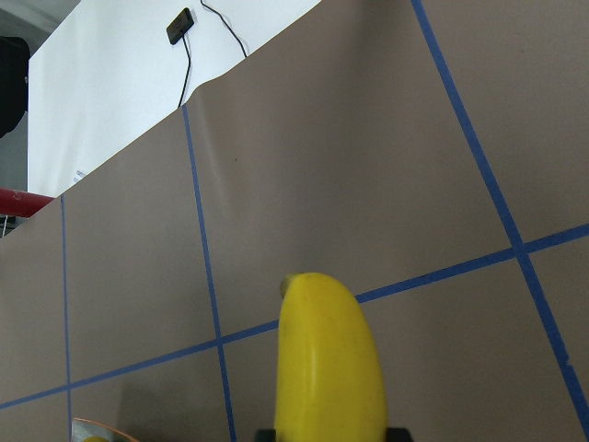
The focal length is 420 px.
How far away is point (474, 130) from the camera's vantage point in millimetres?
441

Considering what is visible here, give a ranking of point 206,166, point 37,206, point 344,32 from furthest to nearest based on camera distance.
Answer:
point 37,206 > point 206,166 > point 344,32

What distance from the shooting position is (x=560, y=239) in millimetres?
382

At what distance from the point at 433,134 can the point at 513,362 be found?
24.1 cm

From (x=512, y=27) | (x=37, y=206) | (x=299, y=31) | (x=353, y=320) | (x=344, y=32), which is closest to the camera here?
(x=353, y=320)

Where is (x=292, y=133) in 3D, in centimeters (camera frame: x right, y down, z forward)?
(-0.3, -11.8, 58.1)

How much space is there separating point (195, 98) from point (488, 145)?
47.6cm

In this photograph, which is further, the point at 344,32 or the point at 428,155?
the point at 344,32

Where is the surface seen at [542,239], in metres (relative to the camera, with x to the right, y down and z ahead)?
(0.228, 0.019, 0.390)

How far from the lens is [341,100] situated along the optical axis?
542 millimetres

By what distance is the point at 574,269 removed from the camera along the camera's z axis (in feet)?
1.221

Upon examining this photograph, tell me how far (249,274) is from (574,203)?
386 mm

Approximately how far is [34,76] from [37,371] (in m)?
0.978

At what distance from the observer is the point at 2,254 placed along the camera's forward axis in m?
1.060

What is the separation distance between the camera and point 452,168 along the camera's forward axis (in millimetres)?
448

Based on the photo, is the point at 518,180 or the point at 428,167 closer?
the point at 518,180

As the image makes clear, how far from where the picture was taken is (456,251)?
432mm

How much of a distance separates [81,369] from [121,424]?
0.152 m

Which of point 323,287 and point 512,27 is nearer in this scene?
point 323,287

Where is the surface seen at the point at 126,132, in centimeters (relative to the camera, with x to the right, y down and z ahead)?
(-40.1, -20.8, 101.1)

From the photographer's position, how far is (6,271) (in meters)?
1.028

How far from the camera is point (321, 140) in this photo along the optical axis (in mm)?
551

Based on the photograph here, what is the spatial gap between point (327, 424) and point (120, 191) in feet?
2.471
